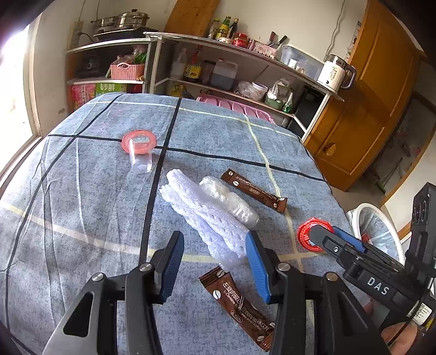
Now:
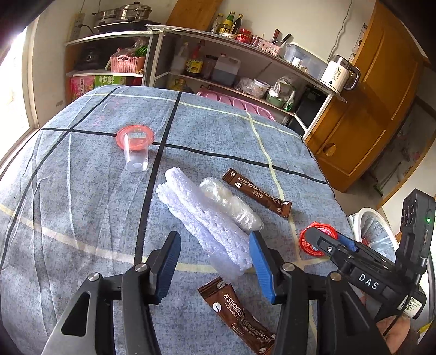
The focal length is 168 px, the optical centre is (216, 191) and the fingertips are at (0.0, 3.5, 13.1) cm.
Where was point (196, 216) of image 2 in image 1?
[195, 210]
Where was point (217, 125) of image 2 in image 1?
[216, 129]
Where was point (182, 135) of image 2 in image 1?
[182, 139]
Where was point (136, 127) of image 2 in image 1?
[139, 132]
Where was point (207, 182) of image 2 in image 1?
[206, 180]
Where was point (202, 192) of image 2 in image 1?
[201, 189]
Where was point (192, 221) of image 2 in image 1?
[192, 215]
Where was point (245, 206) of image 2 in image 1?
[242, 201]
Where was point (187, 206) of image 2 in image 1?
[187, 202]
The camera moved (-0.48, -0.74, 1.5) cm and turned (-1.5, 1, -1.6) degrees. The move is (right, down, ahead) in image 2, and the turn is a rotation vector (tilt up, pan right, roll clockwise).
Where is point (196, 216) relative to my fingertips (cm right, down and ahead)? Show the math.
Match in image 1: (195, 210)
Lens distortion: small
Corrected for the turn = (195, 210) rotated by (1.5, -1, 1.6) degrees = (192, 205)
Shift in y = 205 - 216 = -11 px
Pixels from centre = 205 - 191 = 14 px
Depth = (focal length · move down - pixels from centre · move ahead) / shift = (168 · (-0.74) - 14 · 1.5) / (-11) = (-124.32 - 21) / (-11) = -145.32 / (-11) = 13.2 cm
Right of the camera = (x - centre x) · depth / focal length = (196 - 216) · 13.2 / 168 = -1.6 cm
Down from the camera = (y - centre y) · depth / focal length = (216 - 191) · 13.2 / 168 = 2.0 cm
Offset = (right, down, depth) - fingertips = (-1.6, 2.0, 13.2) - (0.0, 3.5, 13.1) = (-1.6, -1.5, 0.1) cm
Between the fingers? maybe
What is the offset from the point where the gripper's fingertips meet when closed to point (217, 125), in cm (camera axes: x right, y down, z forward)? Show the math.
Match in image 1: (216, 129)
Lens distortion: small
Corrected for the turn = (216, 129) rotated by (1.5, -1, 1.6) degrees = (215, 124)
Shift in x = 215 - 217 = -2 px, too small to triangulate
Depth ≈ 29.5 cm
Right of the camera ≈ 0.3 cm
Down from the camera ≈ -12.1 cm
Offset = (right, down, depth) - fingertips = (0.3, -12.1, 29.5) - (0.0, 3.5, 13.1) = (0.3, -15.6, 16.4) cm
Between the fingers? no
